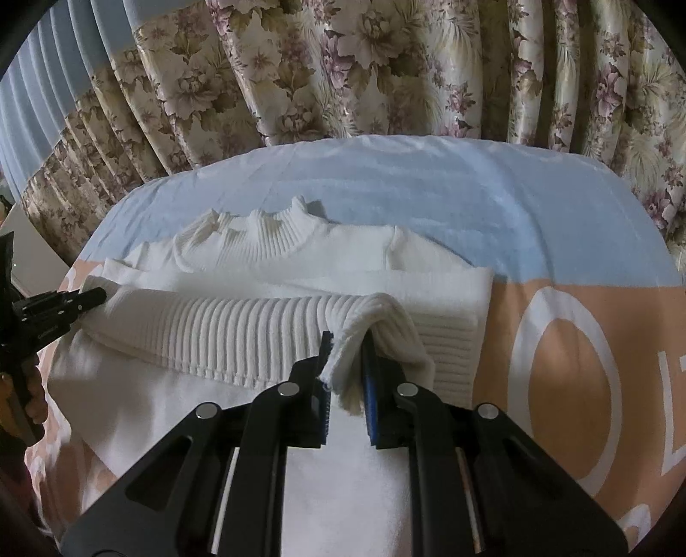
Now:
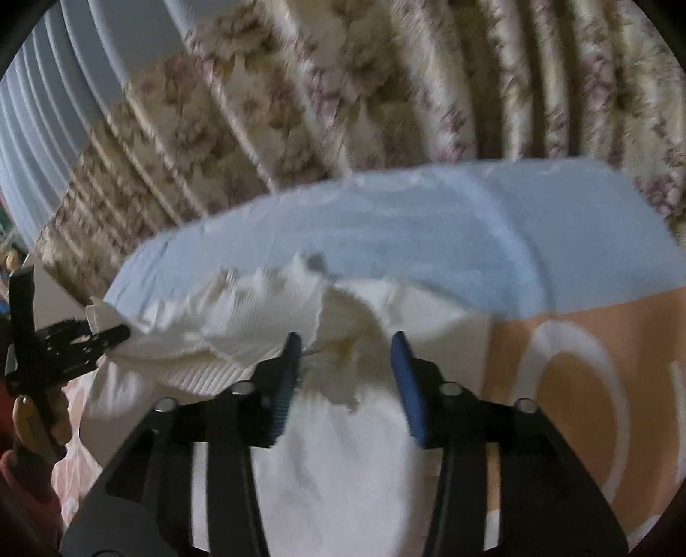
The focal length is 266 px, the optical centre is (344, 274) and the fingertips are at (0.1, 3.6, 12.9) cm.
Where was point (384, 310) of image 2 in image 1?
[385, 255]
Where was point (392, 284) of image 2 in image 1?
[395, 231]
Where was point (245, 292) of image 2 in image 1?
[237, 233]
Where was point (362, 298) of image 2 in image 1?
[362, 243]
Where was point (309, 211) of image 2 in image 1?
[310, 163]
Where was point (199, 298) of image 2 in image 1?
[186, 239]
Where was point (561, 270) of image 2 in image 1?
[559, 245]
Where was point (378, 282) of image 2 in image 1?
[380, 228]
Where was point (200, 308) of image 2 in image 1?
[186, 248]
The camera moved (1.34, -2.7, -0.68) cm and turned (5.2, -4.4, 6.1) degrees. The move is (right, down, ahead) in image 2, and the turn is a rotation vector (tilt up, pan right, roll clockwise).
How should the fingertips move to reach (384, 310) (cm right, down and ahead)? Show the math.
In image 1: (385, 255)
Lens distortion: small
Corrected for the turn = (385, 255) rotated by (-5.2, 4.4, -6.1) degrees = (405, 274)
Parallax in y = 274 - 310 = -36 px
Pixels from centre = 274 - 274 = 0 px
Depth = (focal length * move down - pixels from centre * move ahead) / parallax = (266 * (-2.7) - 0 * (-0.68)) / (-36) = (-718.2 - 0) / (-36) = -718.2 / (-36) = 20.0 cm
Right of the camera: about 3.1 cm
Down from the camera: about 2.8 cm
Offset = (right, down, depth) - fingertips = (3.1, 2.8, 20.0) - (0.1, 3.6, 12.9) = (3.0, -0.8, 7.1) cm
Is that point where the fingertips would close? no
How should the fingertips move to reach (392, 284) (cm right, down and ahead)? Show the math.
In image 1: (395, 231)
Lens distortion: small
Corrected for the turn = (395, 231) rotated by (-5.2, 4.4, -6.1) degrees = (412, 249)
Parallax in y = 249 - 284 = -35 px
Pixels from centre = 249 - 274 = -25 px
Depth = (focal length * move down - pixels from centre * move ahead) / parallax = (266 * (-2.7) - (-25) * (-0.68)) / (-35) = (-718.2 - 17) / (-35) = -735.2 / (-35) = 21.0 cm
Right of the camera = (x - centre x) * depth / focal length = (392 - 344) * 21.0 / 266 = 3.8 cm
Down from the camera = (y - centre y) * depth / focal length = (284 - 274) * 21.0 / 266 = 0.8 cm
Offset = (right, down, depth) - fingertips = (3.8, 0.8, 21.0) - (0.1, 3.6, 12.9) = (3.7, -2.8, 8.1) cm
Is that point where the fingertips would close? no
